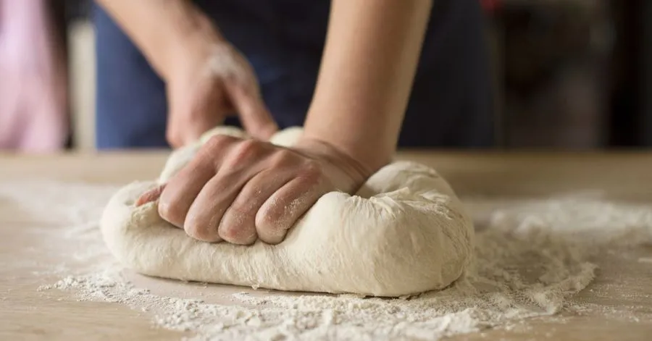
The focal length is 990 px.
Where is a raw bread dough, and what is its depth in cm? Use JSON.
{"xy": [321, 243], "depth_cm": 69.9}
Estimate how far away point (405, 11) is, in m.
0.801
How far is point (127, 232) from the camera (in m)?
0.746
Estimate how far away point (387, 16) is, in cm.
79.4
